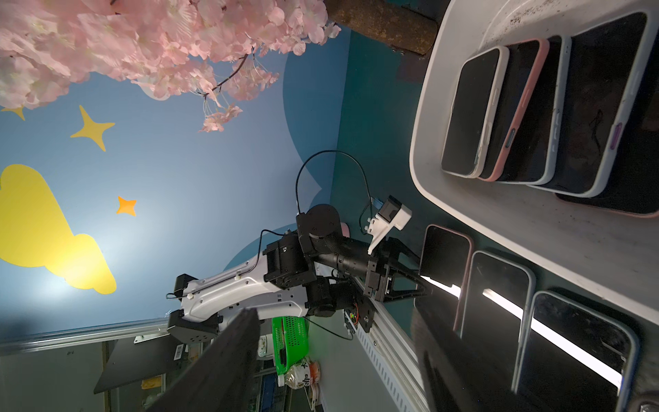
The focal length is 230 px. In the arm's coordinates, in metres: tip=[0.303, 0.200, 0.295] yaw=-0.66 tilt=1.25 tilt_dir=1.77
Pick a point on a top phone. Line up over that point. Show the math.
Top phone: at (584, 176)
Going straight down, the gripper lands at: (619, 286)
Error right in the image: about 0.006 m (measured in the arm's xy plane; from this camera angle, the point appears left of the landing spot)
Error up in the image: about 0.089 m
Image right, in the arm's axes = (cos(yaw), sin(yaw)) = (cos(-0.66), sin(-0.66)) = (0.790, -0.613)
Image up, in the arm's axes = (-sin(yaw), cos(yaw)) = (0.613, 0.790)
Move = error right * image right + error up * image up = 0.006 * (0.790, -0.613) + 0.089 * (0.613, 0.790) = (0.059, 0.067) m
Goal = tip + move = (0.303, 0.200) + (0.059, 0.067) = (0.362, 0.267) m
Distance to move = sqrt(0.059^2 + 0.067^2) = 0.089 m
Lined up before moving (within 0.02 m)? 0.089 >= 0.02, so no
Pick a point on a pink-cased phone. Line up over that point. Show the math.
Pink-cased phone: at (543, 49)
Going straight down, the gripper lands at: (619, 286)
Error right in the image: about 0.000 m
Error up in the image: about 0.213 m
Image right, in the arm's axes = (cos(yaw), sin(yaw)) = (cos(-0.66), sin(-0.66)) = (0.790, -0.613)
Image up, in the arm's axes = (-sin(yaw), cos(yaw)) = (0.613, 0.790)
Move = error right * image right + error up * image up = 0.000 * (0.790, -0.613) + 0.213 * (0.613, 0.790) = (0.131, 0.168) m
Goal = tip + move = (0.303, 0.200) + (0.131, 0.168) = (0.434, 0.368) m
Distance to move = sqrt(0.131^2 + 0.168^2) = 0.213 m
Lined up before moving (within 0.02 m)? 0.213 >= 0.02, so no
